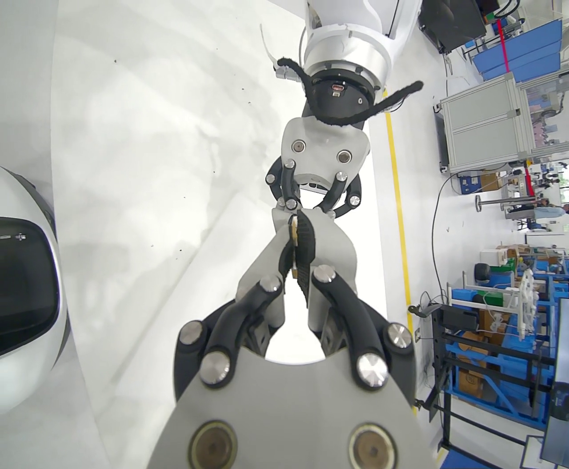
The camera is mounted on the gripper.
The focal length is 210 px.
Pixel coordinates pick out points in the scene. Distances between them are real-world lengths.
**Question:** Between point [172, 244] and point [283, 102], what's the distance?
**Answer:** ~324 mm

**Question:** What is the depth value of point [140, 87]?
**Answer:** ~265 mm

**Question:** Tell me which of point [504, 200] and point [158, 256] is more distant from the lens.
**Answer:** point [504, 200]

**Question:** What depth does the camera see point [85, 241] at?
**Answer:** ~231 mm

**Question:** From where the camera is, is point [172, 244] the more distant one compared to point [283, 102]?
**Answer:** no

